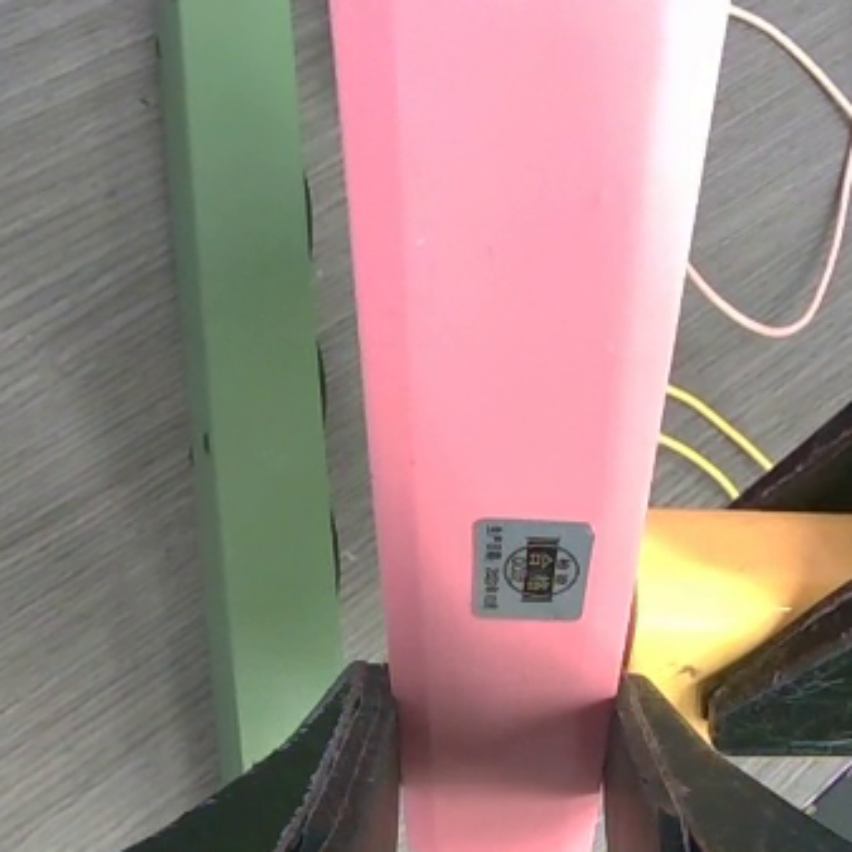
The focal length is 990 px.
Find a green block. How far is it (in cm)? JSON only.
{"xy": [235, 170], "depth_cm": 24.3}
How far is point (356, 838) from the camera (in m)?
0.10
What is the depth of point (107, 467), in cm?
27.4
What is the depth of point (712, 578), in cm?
14.7
